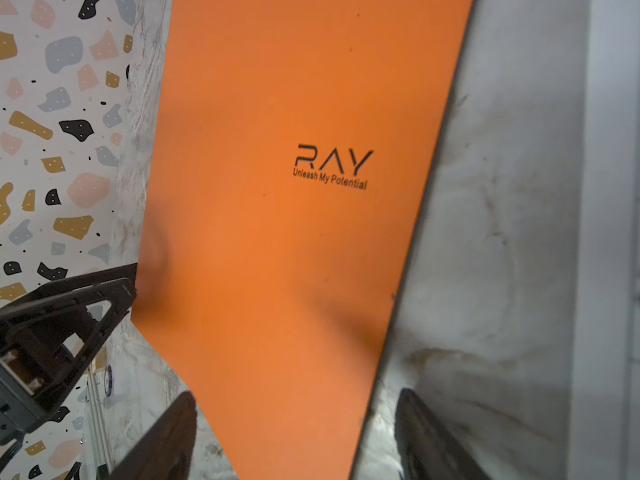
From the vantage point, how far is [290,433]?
0.426 feet

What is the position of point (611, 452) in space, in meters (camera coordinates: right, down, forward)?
(0.059, 0.040, 0.067)

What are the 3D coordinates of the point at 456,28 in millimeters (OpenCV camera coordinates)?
(39, -58, 90)

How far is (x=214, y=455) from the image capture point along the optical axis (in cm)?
18.4

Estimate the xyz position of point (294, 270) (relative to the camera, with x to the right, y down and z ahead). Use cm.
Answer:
(-1.2, 1.2, 13.1)

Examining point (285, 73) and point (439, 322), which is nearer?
point (439, 322)

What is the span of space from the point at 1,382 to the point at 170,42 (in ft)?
0.78

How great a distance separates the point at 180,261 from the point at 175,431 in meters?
0.15

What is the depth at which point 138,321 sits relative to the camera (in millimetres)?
261

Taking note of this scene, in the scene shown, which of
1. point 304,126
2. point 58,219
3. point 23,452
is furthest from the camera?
point 23,452

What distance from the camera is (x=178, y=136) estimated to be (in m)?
0.21

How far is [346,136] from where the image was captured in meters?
0.12

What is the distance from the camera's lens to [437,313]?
0.09 meters

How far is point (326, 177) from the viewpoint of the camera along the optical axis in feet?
0.40

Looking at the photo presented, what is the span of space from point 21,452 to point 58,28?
2.256 feet

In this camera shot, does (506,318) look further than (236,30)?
No

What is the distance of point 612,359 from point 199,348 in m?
0.18

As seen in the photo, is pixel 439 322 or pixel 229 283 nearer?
pixel 439 322

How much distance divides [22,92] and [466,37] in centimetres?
58.5

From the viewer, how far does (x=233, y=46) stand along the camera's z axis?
16.8 cm

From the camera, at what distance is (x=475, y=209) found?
0.282 ft

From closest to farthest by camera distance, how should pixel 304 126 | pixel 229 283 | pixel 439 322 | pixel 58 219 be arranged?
pixel 439 322 < pixel 304 126 < pixel 229 283 < pixel 58 219

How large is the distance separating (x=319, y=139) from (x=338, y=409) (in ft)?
0.32
